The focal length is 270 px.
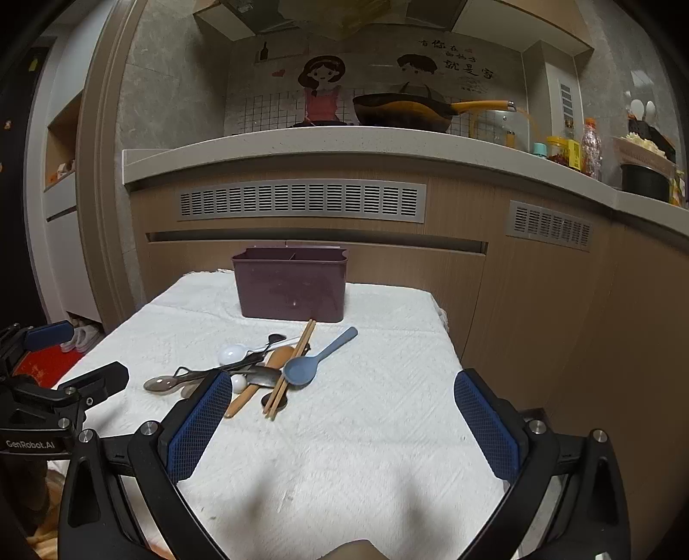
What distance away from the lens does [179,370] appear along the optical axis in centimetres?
30.1

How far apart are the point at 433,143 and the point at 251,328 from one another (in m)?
0.467

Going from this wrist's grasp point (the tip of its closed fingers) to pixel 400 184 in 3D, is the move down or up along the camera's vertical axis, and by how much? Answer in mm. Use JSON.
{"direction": "up", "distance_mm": 251}

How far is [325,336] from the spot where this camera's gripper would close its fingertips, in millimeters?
272

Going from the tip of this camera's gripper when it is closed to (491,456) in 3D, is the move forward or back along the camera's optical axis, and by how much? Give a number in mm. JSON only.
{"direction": "back", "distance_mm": 61}

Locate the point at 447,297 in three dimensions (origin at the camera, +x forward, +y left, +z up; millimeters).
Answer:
(570, -237, -12)

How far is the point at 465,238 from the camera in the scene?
0.513 meters

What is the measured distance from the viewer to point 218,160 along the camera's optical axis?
48.2cm

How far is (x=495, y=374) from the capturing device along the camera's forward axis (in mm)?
644

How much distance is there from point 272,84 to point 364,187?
0.870m

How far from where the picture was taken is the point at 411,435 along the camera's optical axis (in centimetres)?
23.3

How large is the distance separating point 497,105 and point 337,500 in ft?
2.702

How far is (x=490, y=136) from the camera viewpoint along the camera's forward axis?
2.787 ft

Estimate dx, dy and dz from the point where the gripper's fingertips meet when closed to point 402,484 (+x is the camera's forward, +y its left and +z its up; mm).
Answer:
(52, -51, -130)

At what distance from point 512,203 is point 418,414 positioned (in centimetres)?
47.8

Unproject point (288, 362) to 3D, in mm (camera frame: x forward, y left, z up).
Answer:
(308, 65, -85)

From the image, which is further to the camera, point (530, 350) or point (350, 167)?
point (530, 350)

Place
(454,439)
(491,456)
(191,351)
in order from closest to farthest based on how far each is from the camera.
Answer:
(491,456)
(454,439)
(191,351)

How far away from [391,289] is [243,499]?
1.554ft

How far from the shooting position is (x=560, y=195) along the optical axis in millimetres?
431

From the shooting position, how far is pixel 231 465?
190 mm

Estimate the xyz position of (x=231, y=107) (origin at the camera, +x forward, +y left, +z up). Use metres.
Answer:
(0.923, 0.515, 0.851)

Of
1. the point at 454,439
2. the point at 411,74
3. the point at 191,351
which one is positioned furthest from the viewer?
the point at 411,74

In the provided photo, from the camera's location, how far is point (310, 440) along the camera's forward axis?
0.228m

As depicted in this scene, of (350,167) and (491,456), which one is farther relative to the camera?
(350,167)

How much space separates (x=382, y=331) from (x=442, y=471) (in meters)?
0.245

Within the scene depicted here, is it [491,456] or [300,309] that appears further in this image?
[300,309]
